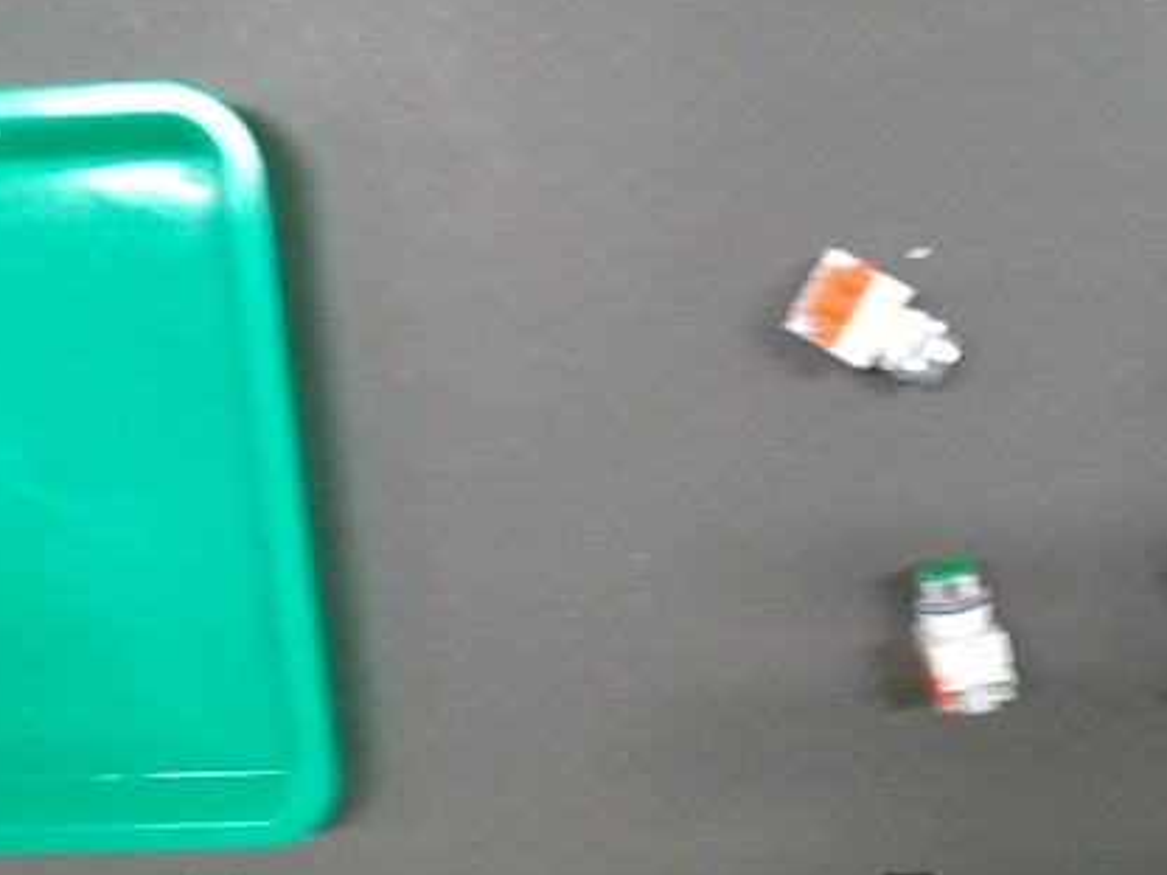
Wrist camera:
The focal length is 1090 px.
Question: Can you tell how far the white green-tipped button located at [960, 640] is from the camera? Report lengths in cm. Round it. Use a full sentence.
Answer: From the viewpoint of this photo, the white green-tipped button located at [960, 640] is 46 centimeters away.

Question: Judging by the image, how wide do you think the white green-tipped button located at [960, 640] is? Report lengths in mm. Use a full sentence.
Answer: The width of the white green-tipped button located at [960, 640] is 37 millimeters.

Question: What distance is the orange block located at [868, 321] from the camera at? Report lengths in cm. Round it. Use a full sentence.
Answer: The orange block located at [868, 321] appears at a camera distance of 43 centimeters.

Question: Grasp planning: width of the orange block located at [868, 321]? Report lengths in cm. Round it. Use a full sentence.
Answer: The orange block located at [868, 321] is approximately 4 centimeters in width.

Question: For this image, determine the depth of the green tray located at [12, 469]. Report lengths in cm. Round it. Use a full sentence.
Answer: Measured from the camera, the green tray located at [12, 469] is 49 centimeters away.

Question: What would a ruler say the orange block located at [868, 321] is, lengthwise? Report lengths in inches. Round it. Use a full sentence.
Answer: The physical length of the orange block located at [868, 321] comes to roughly 3 inches.

